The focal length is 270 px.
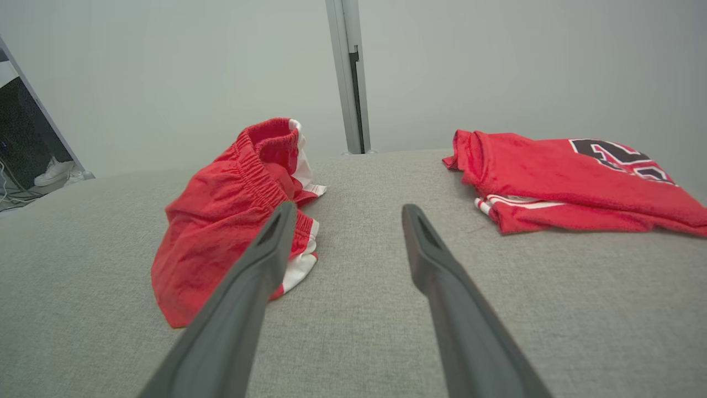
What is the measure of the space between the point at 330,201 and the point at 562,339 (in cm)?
23.4

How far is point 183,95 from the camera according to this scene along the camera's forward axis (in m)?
0.721

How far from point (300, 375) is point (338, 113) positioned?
0.614 meters

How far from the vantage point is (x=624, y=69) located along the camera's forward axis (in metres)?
0.538

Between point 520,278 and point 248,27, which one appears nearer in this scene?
point 520,278

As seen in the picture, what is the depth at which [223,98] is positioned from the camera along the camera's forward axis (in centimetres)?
70.9

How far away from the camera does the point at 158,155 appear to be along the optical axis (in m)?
0.847

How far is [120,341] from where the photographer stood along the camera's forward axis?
0.198 m

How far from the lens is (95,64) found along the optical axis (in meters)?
0.705

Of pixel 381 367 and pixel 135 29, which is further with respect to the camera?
pixel 135 29

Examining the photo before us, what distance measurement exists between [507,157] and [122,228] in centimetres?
46.7

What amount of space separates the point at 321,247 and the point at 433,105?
0.526m

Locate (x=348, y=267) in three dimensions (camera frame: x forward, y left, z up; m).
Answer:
(0.227, 0.002, -0.060)

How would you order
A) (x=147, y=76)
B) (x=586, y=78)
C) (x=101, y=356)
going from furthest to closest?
(x=147, y=76), (x=586, y=78), (x=101, y=356)

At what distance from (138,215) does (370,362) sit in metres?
0.354

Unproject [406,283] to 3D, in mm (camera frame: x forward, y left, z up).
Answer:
(207, -43, -68)

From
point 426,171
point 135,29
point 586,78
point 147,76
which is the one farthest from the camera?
point 147,76

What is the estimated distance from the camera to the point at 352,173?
37.3 centimetres

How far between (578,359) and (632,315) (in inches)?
2.17

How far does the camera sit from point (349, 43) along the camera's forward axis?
1.990 ft

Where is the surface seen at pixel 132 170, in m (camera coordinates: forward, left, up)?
(0.898, 0.745, 0.086)

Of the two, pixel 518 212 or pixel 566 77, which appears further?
pixel 566 77

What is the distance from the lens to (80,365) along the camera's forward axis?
186mm
